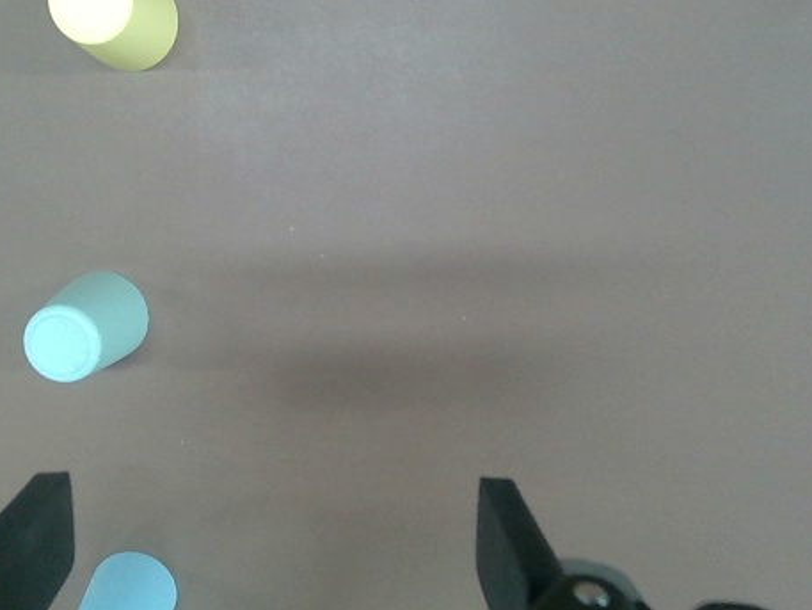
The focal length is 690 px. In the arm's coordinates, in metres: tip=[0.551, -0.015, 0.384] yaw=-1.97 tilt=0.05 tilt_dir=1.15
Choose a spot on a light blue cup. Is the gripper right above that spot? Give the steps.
Light blue cup: at (96, 321)
Spot straight below the gripper: (335, 261)
Gap right in the image ≈ -0.166 m
Gap up in the image ≈ -0.030 m
Image right, in the arm's axes = (cos(yaw), sin(yaw)) = (cos(-1.97), sin(-1.97)) = (-0.389, -0.921)
Image up, in the arm's axes = (-sin(yaw), cos(yaw)) = (0.921, -0.389)
Move = gap right × image right + gap up × image up = -0.166 × (-0.389, -0.921) + (-0.030) × (0.921, -0.389) = (0.037, 0.165) m
Target = tip + move = (0.551, -0.015) + (0.037, 0.165) = (0.588, 0.150) m
Distance to move = √(0.037² + 0.165²) = 0.169 m
Lined up (within 0.02 m)? 0.169 ≥ 0.02, so no
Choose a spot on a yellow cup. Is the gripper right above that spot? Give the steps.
Yellow cup: at (107, 8)
Spot straight below the gripper: (335, 261)
Gap right in the image ≈ -0.141 m
Gap up in the image ≈ 0.180 m
Image right, in the arm's axes = (cos(yaw), sin(yaw)) = (cos(-1.97), sin(-1.97)) = (-0.389, -0.921)
Image up, in the arm's axes = (-sin(yaw), cos(yaw)) = (0.921, -0.389)
Move = gap right × image right + gap up × image up = -0.141 × (-0.389, -0.921) + 0.180 × (0.921, -0.389) = (0.221, 0.060) m
Target = tip + move = (0.551, -0.015) + (0.221, 0.060) = (0.772, 0.045) m
Distance to move = √(0.221² + 0.060²) = 0.229 m
Lined up (within 0.02 m)? 0.229 ≥ 0.02, so no
